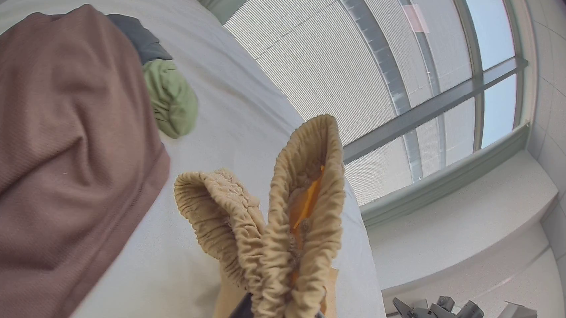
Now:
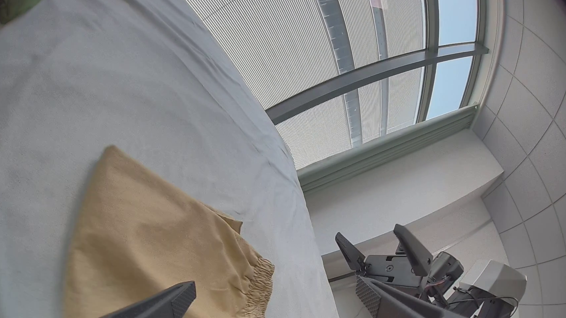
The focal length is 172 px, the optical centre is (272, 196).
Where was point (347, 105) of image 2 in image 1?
[407, 143]
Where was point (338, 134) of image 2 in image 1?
[399, 171]
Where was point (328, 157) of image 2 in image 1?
[390, 192]
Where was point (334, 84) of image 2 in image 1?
[393, 125]
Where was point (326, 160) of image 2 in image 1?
[388, 196]
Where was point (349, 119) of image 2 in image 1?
[409, 156]
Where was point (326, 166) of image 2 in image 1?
[388, 203]
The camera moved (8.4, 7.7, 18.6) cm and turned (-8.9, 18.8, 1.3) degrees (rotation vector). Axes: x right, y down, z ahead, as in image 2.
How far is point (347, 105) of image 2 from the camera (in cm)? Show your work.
Same point in image 1: (407, 143)
Lens distortion: too large to triangulate
Estimated depth ≈ 133.6 cm
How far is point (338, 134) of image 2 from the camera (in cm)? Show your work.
Same point in image 1: (399, 171)
Lens distortion: too large to triangulate
Estimated depth ≈ 159.5 cm
